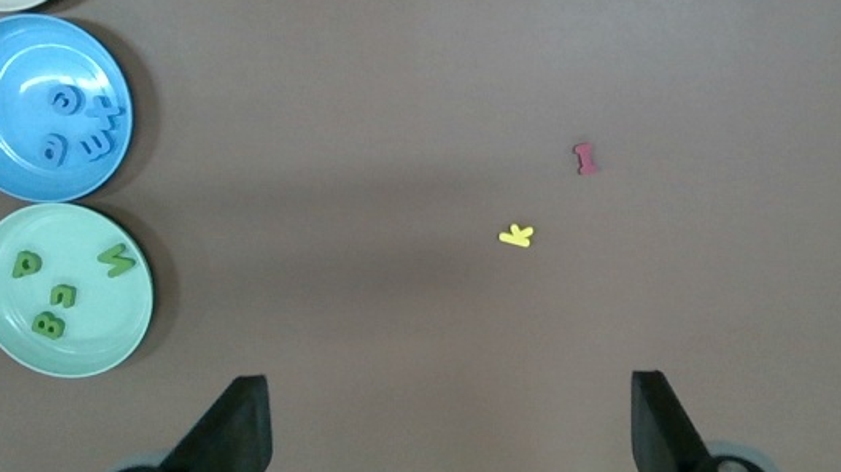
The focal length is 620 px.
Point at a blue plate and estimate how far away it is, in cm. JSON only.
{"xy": [56, 107], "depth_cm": 65.0}
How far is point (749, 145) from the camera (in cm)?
63.9
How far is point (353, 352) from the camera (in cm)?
68.5
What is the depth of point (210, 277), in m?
0.680
